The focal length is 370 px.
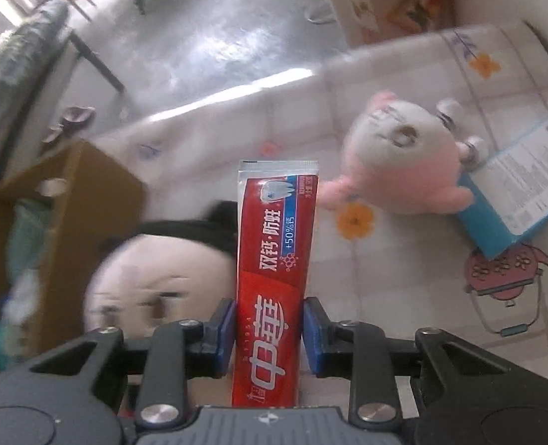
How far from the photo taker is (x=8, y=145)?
0.891m

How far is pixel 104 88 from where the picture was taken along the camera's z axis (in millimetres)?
1543

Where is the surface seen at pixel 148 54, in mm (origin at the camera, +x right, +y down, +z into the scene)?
(-569, -767, 1510)

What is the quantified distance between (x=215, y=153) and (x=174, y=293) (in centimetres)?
22.0

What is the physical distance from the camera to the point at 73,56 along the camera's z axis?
1207 millimetres

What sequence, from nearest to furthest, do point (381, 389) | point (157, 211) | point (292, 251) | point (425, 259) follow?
point (381, 389) < point (292, 251) < point (425, 259) < point (157, 211)

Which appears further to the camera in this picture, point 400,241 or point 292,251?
point 400,241

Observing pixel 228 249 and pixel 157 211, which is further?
pixel 157 211

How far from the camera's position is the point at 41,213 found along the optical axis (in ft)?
1.586

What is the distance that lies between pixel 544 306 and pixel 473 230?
0.270ft

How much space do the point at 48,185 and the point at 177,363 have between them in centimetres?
49.3

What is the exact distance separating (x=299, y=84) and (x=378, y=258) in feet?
0.738

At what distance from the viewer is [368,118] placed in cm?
26.4

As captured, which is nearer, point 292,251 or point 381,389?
point 381,389

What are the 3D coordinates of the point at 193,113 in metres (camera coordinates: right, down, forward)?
(-0.105, -0.143, 0.467)

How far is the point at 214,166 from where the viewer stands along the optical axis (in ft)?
1.332

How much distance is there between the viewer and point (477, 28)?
33.7 centimetres

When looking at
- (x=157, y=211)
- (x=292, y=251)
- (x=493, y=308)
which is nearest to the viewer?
(x=292, y=251)

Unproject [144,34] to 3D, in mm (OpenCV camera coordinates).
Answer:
(-656, -959, 1646)

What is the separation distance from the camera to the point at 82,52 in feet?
4.118

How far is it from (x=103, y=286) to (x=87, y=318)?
0.038 m

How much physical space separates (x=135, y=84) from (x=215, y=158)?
124.7 centimetres

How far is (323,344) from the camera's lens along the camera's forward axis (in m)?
0.097
